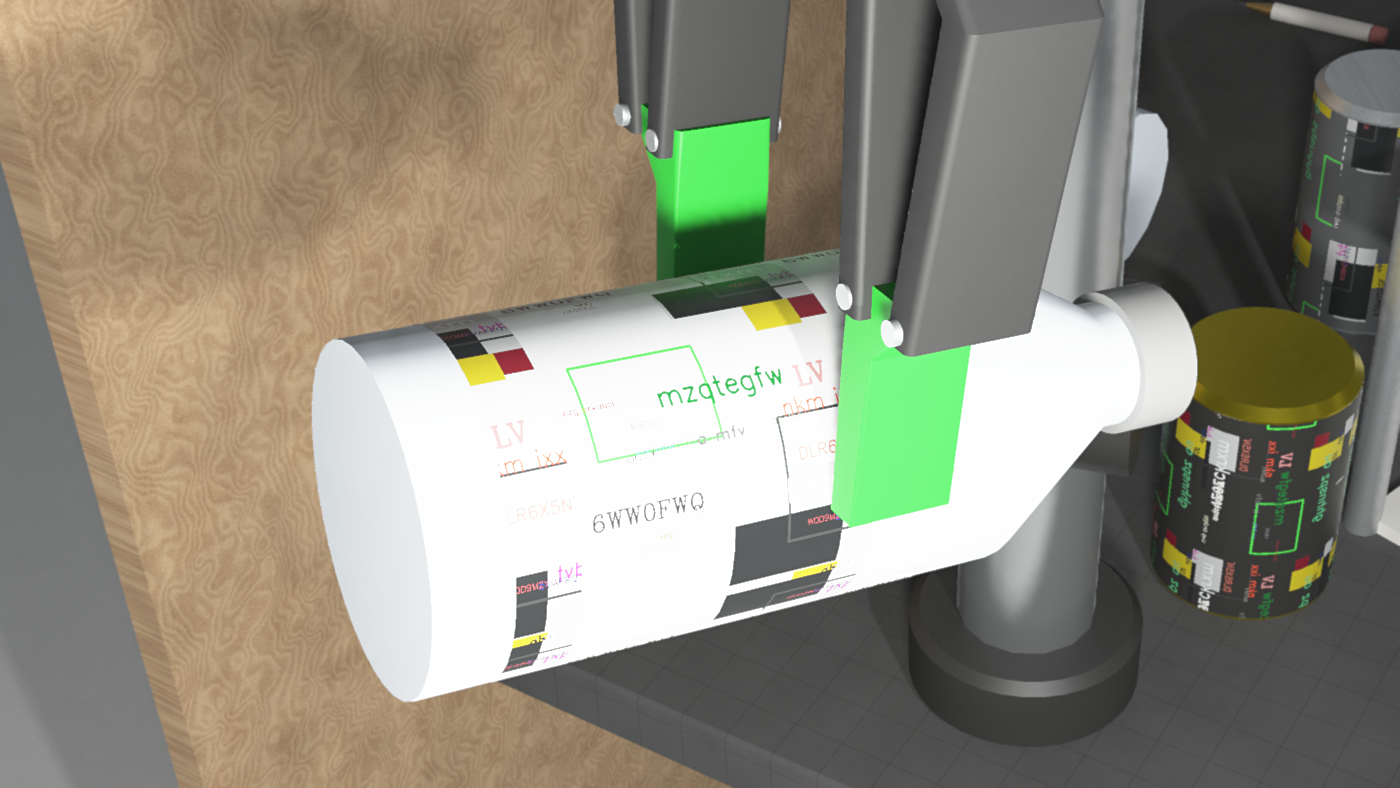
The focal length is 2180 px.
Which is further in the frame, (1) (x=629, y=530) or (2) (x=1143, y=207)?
(2) (x=1143, y=207)

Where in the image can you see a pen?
(1321, 21)

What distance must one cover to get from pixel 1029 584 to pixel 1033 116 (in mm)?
493

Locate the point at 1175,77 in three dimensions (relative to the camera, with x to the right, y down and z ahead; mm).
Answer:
(271, -180, 1240)

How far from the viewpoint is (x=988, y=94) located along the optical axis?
0.329m

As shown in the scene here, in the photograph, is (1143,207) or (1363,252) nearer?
(1143,207)

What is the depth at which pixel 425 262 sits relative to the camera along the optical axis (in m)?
1.138

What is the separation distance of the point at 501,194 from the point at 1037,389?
2.599ft

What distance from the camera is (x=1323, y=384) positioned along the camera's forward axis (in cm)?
83.3

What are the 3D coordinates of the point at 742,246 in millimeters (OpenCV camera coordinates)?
(9, -30, 442)

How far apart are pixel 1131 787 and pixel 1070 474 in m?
0.130

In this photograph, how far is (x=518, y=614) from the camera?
373 mm

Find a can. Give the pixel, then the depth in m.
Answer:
(1257,465), 0.836 m

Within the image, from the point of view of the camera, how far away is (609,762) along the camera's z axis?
1499 millimetres

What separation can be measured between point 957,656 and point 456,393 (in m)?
0.492

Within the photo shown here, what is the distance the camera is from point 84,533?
2073mm

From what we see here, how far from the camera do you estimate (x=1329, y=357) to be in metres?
0.846

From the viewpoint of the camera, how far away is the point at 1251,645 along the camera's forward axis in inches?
34.59

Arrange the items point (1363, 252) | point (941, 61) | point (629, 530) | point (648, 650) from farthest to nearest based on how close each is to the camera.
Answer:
point (1363, 252) → point (648, 650) → point (629, 530) → point (941, 61)
